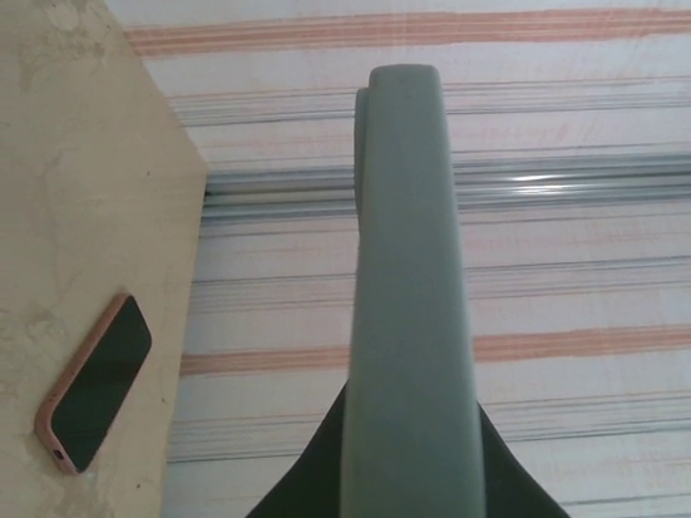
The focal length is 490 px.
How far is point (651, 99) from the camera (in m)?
0.645
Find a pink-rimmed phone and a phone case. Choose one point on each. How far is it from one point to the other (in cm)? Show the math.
Pink-rimmed phone: at (79, 409), depth ≈ 38.4 cm
Phone case: at (43, 428), depth ≈ 34.9 cm
Gap in the image plane ≈ 0.3 cm
Depth gap = 38.4 − 34.9 = 3.5 cm
Total distance = √(gap in the image plane² + depth gap²) = √(0.3² + 3.5²) = 3.5 cm
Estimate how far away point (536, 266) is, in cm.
73.7
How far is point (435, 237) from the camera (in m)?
0.073
